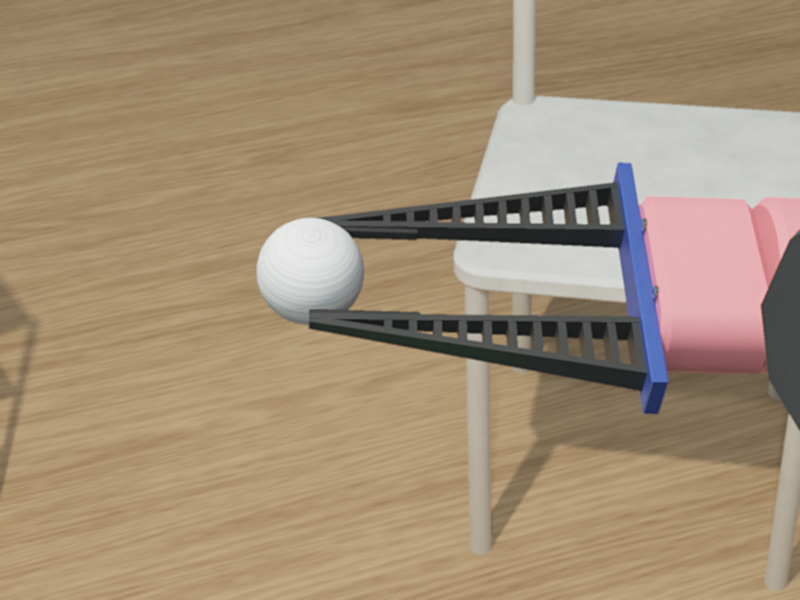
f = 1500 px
Operator: Is the spot at pixel (128,539) at a shallower depth than the ball near (309,269)?
Robot: No.
Operator: Find which of the spot at pixel (69,80) and the spot at pixel (630,249) lies farther from the camera.
Robot: spot at pixel (69,80)
Operator: How far away does the spot at pixel (565,212) sit from the point where this was shot? Give it in feet.
Robot: 1.9
Operator: Compared with the spot at pixel (321,437), is the spot at pixel (662,391) closer to the camera?
Robot: Yes.
Operator: From this vantage point, how far off is the spot at pixel (376,510)? Give it in feet.
Robot: 6.7
Operator: What's the length of the vector from the spot at pixel (662,391) to the ball near (309,269)? Give it in feet.
Robot: 0.4
